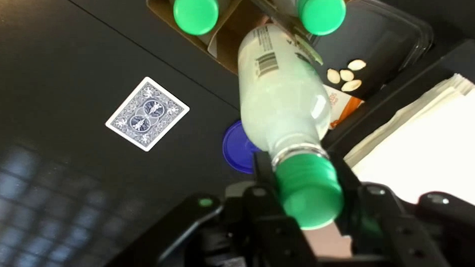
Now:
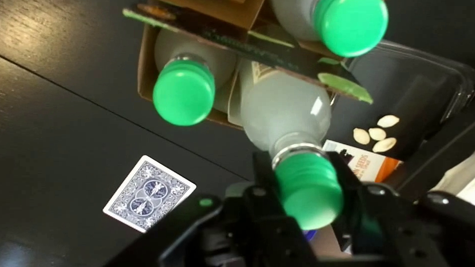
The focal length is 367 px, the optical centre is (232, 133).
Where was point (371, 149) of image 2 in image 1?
[340, 88]
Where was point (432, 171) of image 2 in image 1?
[385, 109]
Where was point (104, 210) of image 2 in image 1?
[107, 124]
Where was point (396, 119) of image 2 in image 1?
[363, 64]
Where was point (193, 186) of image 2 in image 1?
[187, 108]
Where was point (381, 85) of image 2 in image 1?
[356, 34]
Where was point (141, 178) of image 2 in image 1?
[142, 97]
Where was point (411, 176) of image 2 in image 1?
[369, 113]
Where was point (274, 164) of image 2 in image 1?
on the gripper
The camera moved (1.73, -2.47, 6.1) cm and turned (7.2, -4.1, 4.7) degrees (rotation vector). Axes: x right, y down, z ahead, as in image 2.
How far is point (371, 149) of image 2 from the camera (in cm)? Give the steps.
Match in image 1: (340, 88)
Lens distortion: small
Corrected for the turn = (340, 88) rotated by (-7.2, 4.1, -4.7) degrees = (366, 124)
Parallax in y = 124 - 149 = -25 px
Pixels from centre = 124 - 133 = -9 px
Depth = (focal length * move down - pixels from centre * move ahead) / parallax = (367 * (-2.47) - (-9) * 6.1) / (-25) = (-906.49 - (-54.9)) / (-25) = -851.59 / (-25) = 34.1 cm
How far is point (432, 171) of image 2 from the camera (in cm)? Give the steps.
Match in image 1: (385, 109)
Lens distortion: small
Corrected for the turn = (385, 109) rotated by (-7.2, 4.1, -4.7) degrees = (416, 141)
Parallax in y = 141 - 171 = -30 px
Pixels from centre = 141 - 133 = 8 px
Depth = (focal length * move down - pixels from centre * move ahead) / parallax = (367 * (-2.47) - 8 * 6.1) / (-30) = (-906.49 - 48.8) / (-30) = -955.29 / (-30) = 31.8 cm
